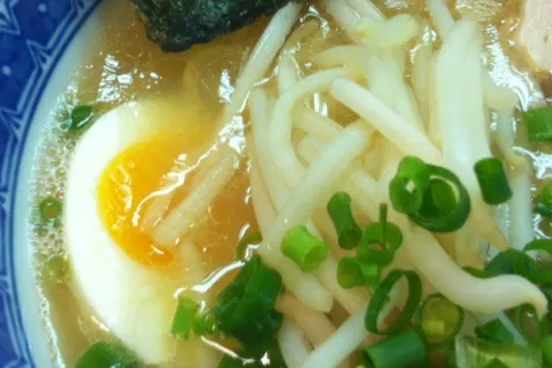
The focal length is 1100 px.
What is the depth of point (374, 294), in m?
0.194
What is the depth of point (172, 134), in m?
0.235
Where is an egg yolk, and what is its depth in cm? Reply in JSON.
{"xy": [133, 194], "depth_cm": 22.6}
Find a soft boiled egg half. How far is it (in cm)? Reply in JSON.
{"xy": [116, 221], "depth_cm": 22.2}
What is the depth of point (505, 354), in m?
0.189
